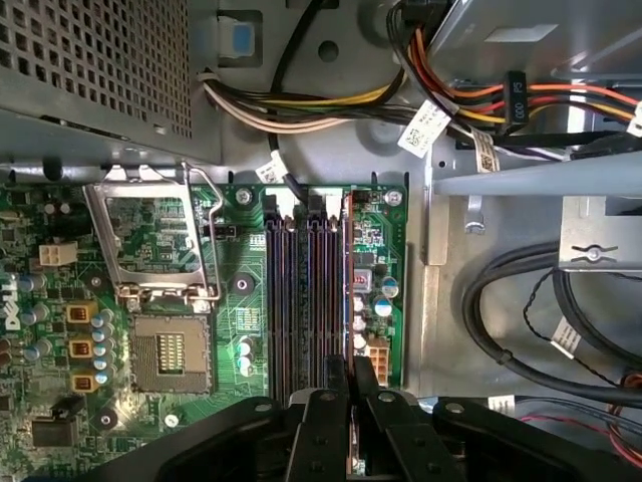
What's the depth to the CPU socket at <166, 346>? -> about 0.203m
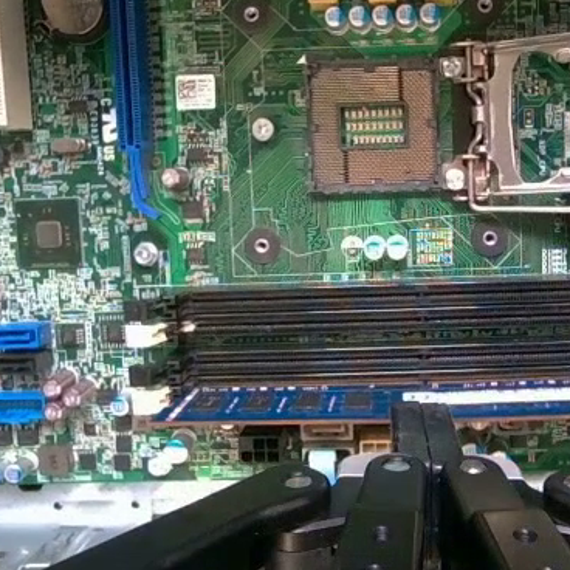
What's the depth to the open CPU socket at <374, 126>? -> about 0.198m
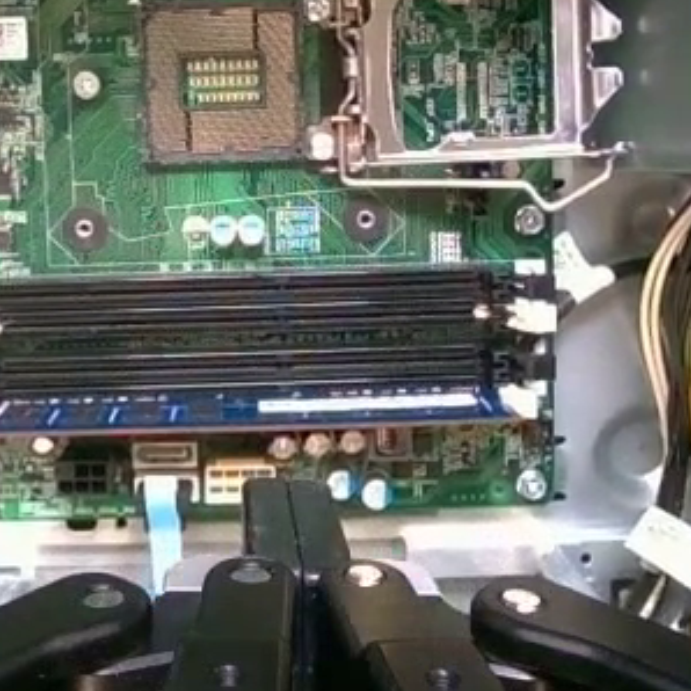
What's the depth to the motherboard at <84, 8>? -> about 0.242m
